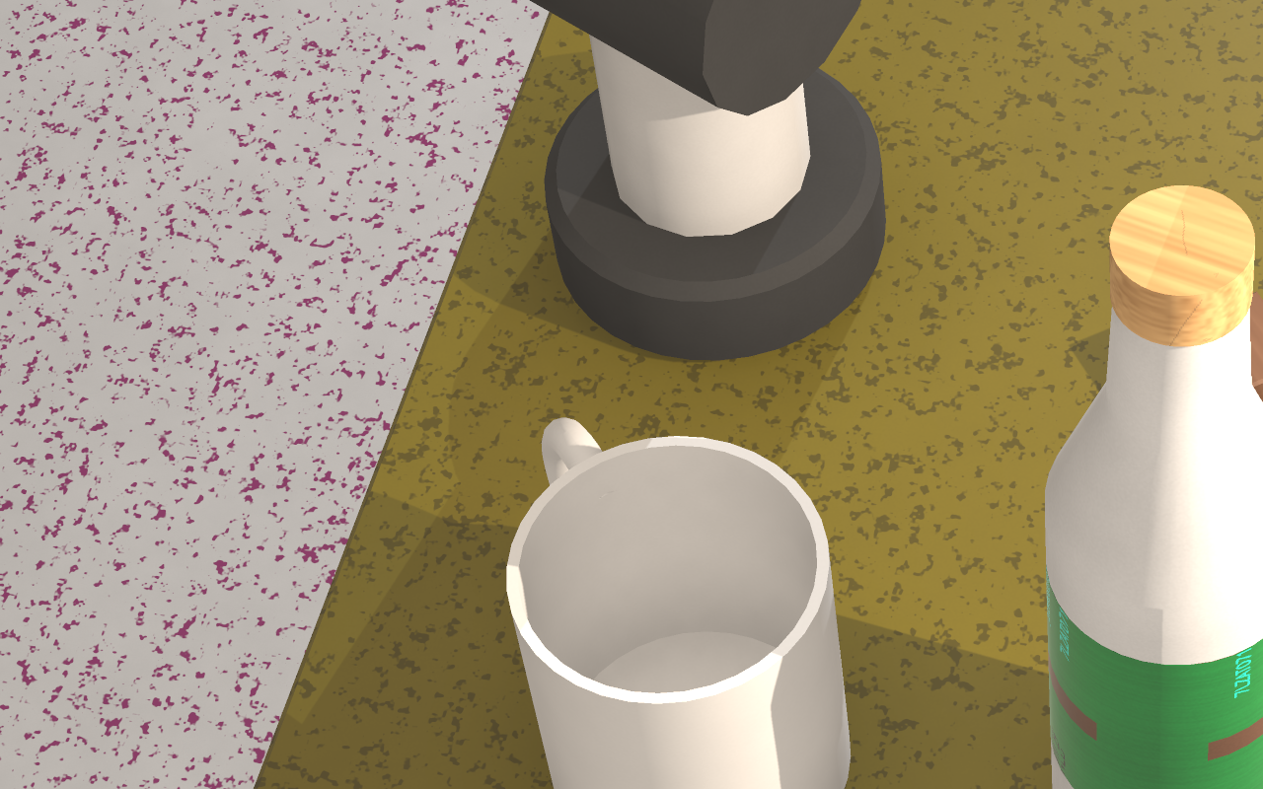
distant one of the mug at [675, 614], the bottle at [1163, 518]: the mug
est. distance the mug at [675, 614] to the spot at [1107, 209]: 193 mm
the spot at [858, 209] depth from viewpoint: 1011 mm
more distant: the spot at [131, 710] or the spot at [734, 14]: the spot at [131, 710]
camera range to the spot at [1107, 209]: 1044 mm
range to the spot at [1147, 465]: 774 mm
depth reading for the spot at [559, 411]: 1020 mm
